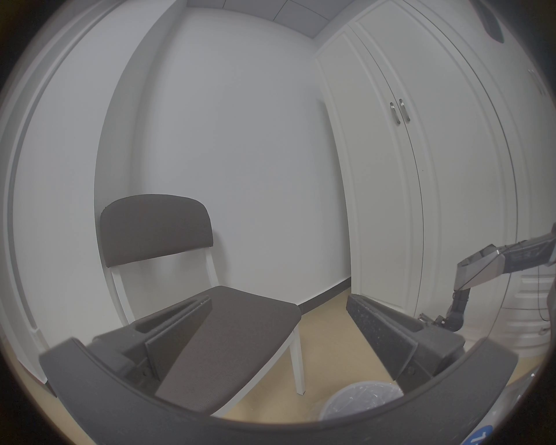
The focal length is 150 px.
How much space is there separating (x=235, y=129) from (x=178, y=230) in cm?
60.6

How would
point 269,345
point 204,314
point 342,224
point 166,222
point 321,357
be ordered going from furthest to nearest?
point 342,224, point 321,357, point 166,222, point 269,345, point 204,314

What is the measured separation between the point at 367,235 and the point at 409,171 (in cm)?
36.7

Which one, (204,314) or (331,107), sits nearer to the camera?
(204,314)

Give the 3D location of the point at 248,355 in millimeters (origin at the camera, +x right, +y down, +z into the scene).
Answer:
(-52, 236, 210)

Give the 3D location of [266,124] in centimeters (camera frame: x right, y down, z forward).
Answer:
(-6.8, -59.7, 80.5)

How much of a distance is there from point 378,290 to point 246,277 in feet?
2.326

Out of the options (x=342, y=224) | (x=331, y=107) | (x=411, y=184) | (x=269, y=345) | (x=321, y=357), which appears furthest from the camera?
(x=342, y=224)

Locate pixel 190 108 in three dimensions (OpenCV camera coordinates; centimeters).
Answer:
(-45.6, -59.9, 59.8)

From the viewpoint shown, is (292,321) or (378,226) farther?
(378,226)

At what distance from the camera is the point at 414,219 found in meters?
0.484

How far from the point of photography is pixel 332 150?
105.9 centimetres

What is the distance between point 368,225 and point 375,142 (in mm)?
405

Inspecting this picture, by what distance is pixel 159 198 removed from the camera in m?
0.419

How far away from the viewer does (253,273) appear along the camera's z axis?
761mm

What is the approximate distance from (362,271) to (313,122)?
107.5 cm

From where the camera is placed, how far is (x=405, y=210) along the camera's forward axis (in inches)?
20.27

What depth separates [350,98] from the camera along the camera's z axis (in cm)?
61.1

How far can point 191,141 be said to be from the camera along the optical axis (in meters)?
0.614

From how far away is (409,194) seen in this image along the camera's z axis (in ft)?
1.607

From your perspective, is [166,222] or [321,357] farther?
[321,357]

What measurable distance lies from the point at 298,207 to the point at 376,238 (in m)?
0.469

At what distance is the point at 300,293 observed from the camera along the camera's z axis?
90.3 cm
